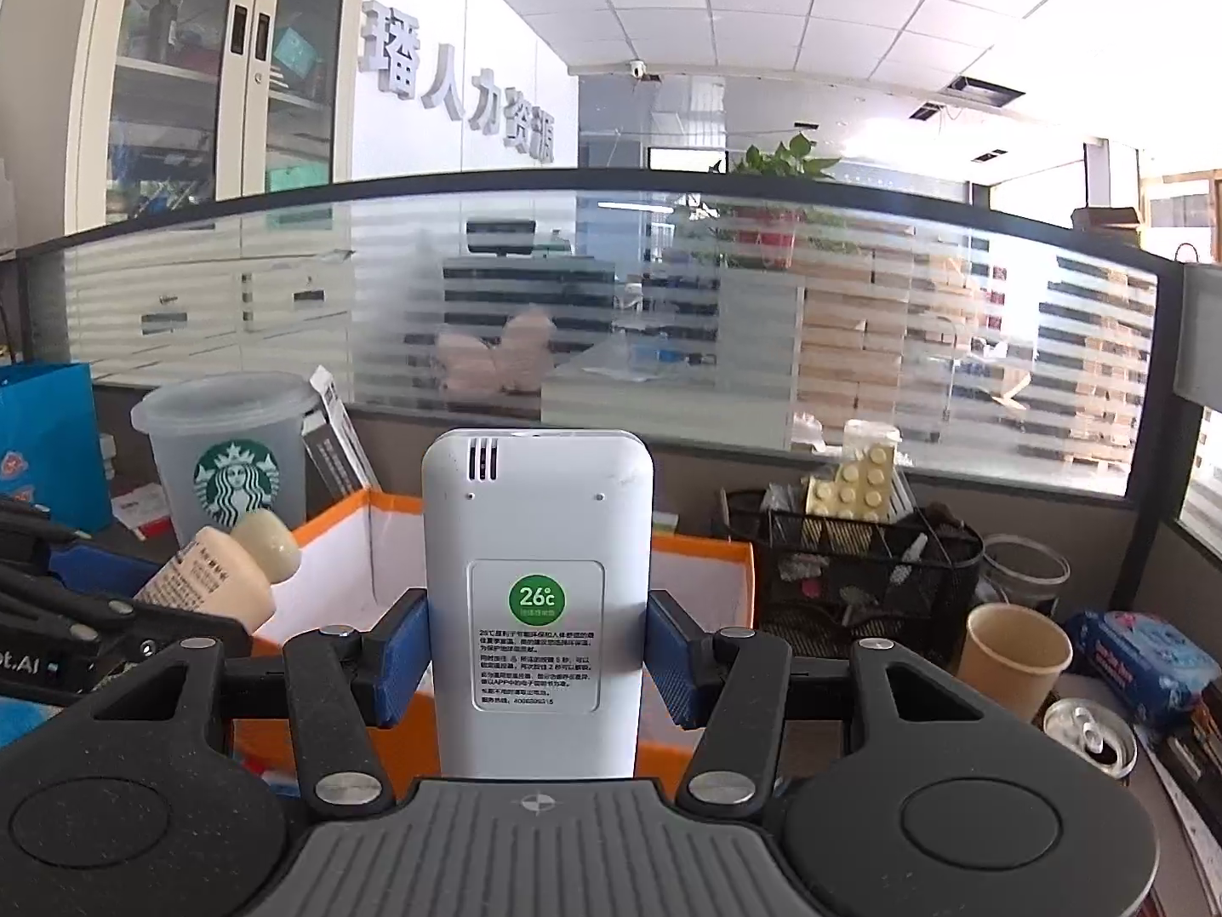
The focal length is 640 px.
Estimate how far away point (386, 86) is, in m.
2.133
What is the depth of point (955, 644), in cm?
37.8
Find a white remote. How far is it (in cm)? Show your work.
Location: (538, 586)
Opposite edges: (429, 604), (646, 604)
Apparent size = 646 - 429 = 217 px
Real size ≈ 4.2 cm
Depth = focal length · real size / apparent size = 640 · 4.2 / 217 = 12.4 cm
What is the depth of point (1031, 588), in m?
0.355
